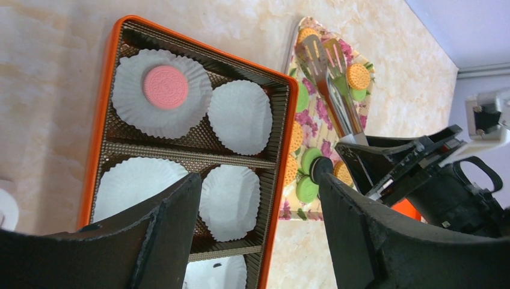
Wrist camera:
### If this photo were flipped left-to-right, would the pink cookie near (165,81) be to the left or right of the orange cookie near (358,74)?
Right.

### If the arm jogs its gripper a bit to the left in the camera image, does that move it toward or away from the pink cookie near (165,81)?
Toward.

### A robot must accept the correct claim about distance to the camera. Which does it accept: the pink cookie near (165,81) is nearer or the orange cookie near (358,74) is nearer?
The pink cookie is nearer.

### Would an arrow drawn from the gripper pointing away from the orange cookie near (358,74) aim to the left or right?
Left.

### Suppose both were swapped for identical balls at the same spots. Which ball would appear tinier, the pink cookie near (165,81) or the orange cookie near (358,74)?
The orange cookie.

